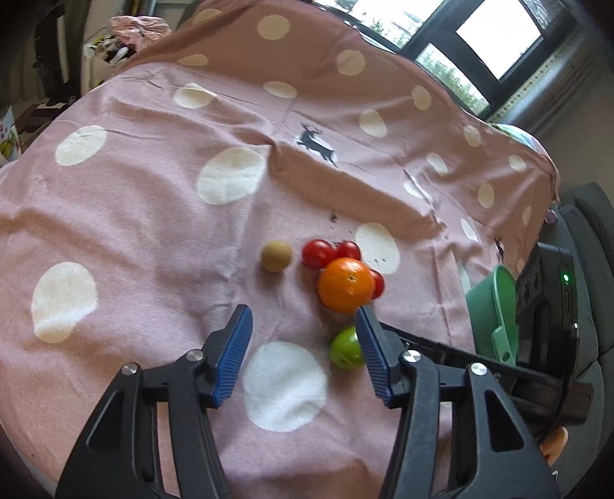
- Hey, how wide's the orange? Roughly is fine. Don't use digits.
- forty-six millimetres
- how wide would u say the red tomato @ (318, 253) is
Roughly is fine. Don't use digits.
- twenty-nine millimetres
- Which has the larger distance to the camera, the pink cloth @ (263, 118) or the red tomato @ (318, 253)?
- the pink cloth
- Estimate depth: the orange. Roughly is fine. Don't use digits.
- one hundred eighty millimetres
- The red tomato @ (318, 253) is how far from the pink cloth @ (263, 118)? Roughly is fine. Don't use digits.
- one hundred ninety-three millimetres
